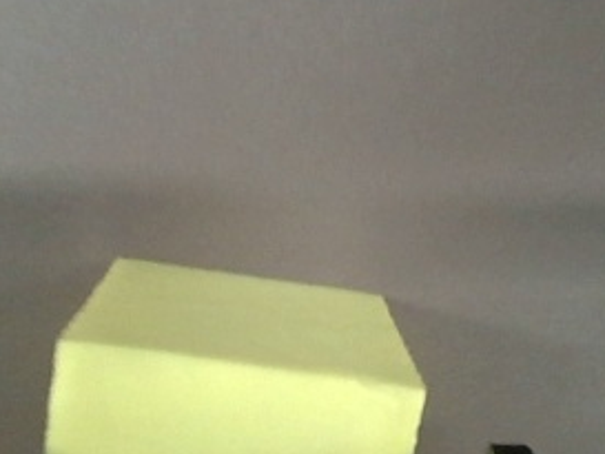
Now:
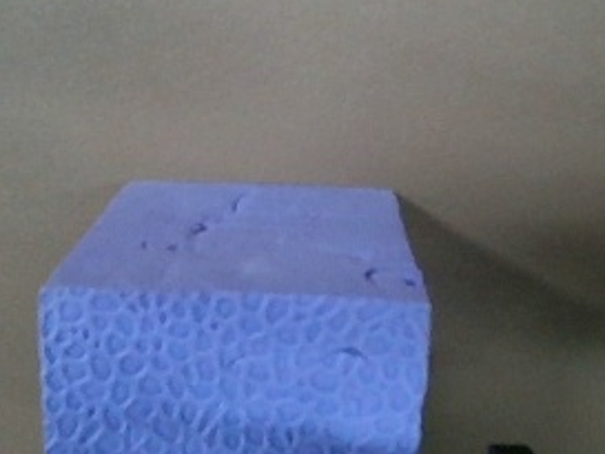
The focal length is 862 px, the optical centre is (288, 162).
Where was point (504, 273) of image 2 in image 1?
out of view
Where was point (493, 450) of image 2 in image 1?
on the gripper
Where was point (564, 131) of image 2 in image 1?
out of view
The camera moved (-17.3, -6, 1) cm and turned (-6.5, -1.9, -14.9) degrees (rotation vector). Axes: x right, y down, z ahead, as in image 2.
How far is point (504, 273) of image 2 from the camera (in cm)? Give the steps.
In image 1: out of view, so can't triangulate
Depth by eye ≈ 18.9 cm
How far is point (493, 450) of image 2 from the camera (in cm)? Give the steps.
In image 1: it moves with the camera, so can't triangulate
Depth by eye ≈ 14.6 cm
